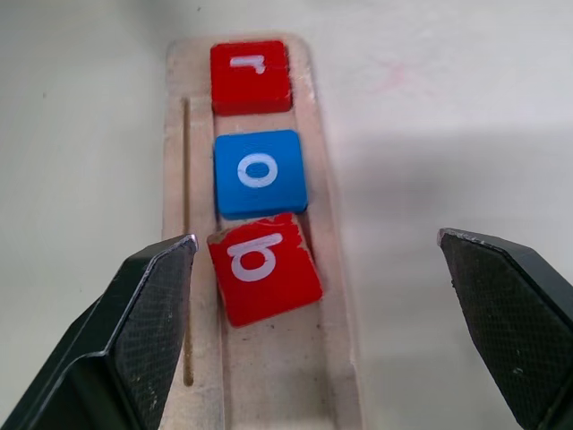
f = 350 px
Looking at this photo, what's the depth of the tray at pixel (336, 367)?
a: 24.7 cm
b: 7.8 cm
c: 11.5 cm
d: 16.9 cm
c
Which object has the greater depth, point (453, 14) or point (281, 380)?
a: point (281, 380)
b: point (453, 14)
b
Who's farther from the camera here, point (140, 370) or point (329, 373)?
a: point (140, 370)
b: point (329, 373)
b
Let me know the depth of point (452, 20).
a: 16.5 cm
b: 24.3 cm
a
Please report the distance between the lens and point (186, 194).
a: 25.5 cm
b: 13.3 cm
b
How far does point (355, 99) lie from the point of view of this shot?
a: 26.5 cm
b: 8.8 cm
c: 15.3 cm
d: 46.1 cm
c
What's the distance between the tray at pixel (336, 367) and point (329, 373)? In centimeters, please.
0.3 cm.
